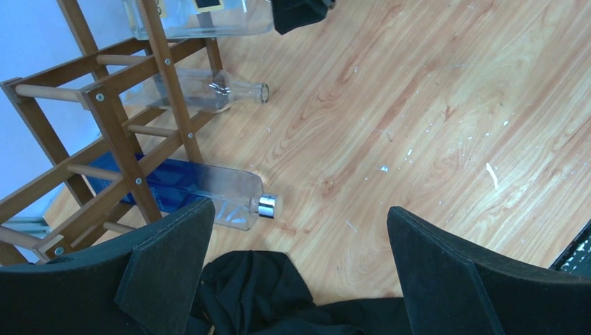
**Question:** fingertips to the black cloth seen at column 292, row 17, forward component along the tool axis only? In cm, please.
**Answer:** 24.1 centimetres more.

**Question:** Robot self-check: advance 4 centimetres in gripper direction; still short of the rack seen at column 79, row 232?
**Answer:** Yes

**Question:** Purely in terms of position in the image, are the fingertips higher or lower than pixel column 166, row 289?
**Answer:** The fingertips are higher in the image.

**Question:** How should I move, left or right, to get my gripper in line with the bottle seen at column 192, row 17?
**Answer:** Left, as far as I can tell.

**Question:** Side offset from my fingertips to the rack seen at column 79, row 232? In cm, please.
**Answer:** Probably 22.5 centimetres to the left.

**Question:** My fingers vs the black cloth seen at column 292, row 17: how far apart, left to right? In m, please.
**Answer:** Maybe 0.013 metres to the left.

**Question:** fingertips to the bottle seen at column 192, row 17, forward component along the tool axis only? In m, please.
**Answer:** The bottle seen at column 192, row 17: 0.291 metres.

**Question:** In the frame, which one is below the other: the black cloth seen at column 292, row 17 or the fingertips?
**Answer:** The fingertips appear below the black cloth seen at column 292, row 17 in the frame.

